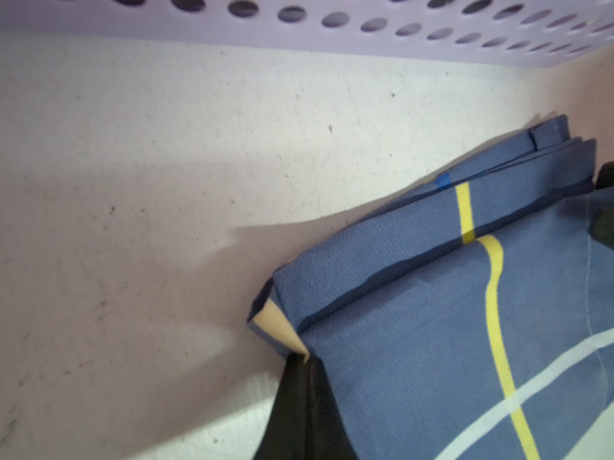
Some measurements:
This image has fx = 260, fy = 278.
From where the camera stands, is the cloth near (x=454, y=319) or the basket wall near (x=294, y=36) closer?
The basket wall
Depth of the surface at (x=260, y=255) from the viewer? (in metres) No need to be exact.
0.10 metres
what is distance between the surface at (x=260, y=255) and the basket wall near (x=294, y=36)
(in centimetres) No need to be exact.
8 centimetres
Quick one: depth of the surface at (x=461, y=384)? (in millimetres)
128 millimetres
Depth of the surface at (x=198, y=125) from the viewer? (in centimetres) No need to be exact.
9 centimetres
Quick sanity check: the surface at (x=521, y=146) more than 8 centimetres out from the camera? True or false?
True
